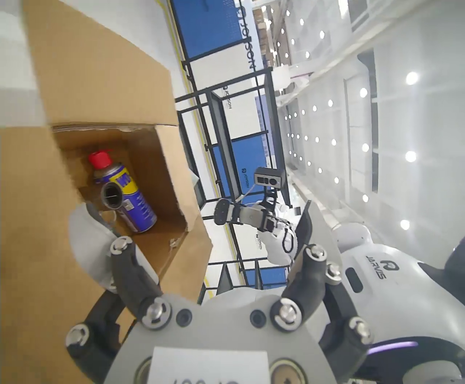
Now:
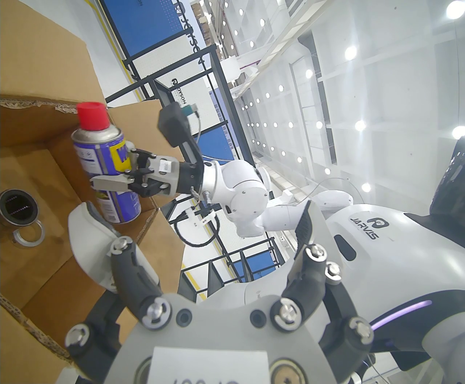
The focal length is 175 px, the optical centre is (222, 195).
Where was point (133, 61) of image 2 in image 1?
[191, 62]
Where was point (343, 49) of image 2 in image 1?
[405, 73]
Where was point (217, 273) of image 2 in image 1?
[229, 276]
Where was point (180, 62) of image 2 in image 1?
[236, 79]
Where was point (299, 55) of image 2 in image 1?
[355, 72]
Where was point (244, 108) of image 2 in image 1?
[287, 117]
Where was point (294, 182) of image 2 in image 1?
[325, 203]
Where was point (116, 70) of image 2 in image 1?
[175, 71]
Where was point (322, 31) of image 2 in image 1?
[384, 52]
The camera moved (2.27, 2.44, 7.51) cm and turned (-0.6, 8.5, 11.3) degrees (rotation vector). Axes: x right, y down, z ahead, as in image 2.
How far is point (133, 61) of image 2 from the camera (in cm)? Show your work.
Same point in image 1: (191, 62)
Lens distortion: too large to triangulate
Depth by eye ≈ 249.4 cm
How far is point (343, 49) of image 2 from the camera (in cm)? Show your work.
Same point in image 1: (405, 73)
Lens distortion: too large to triangulate
Depth by eye ≈ 365.8 cm
